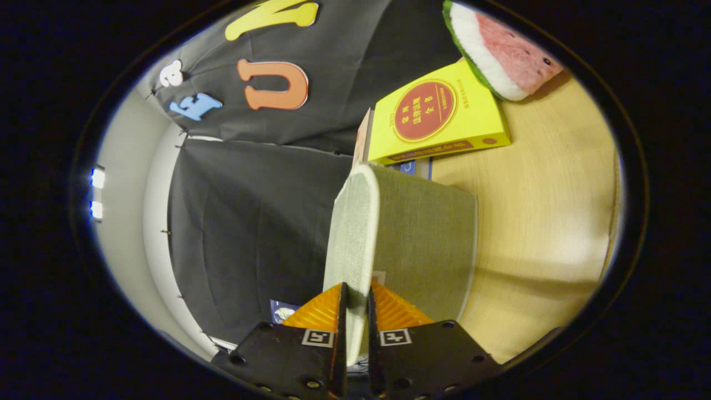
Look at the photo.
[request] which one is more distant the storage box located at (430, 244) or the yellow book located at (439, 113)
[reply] The yellow book, I'd say.
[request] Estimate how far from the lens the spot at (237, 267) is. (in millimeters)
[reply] The depth is 868 mm.
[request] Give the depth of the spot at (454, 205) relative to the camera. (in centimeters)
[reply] About 19.0 cm from the camera.
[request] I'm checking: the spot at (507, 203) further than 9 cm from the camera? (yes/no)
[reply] Yes.
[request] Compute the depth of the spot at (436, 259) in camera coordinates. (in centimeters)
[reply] Roughly 16.7 cm.
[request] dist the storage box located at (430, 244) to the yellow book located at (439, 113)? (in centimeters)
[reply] It comes to 21.7 cm.
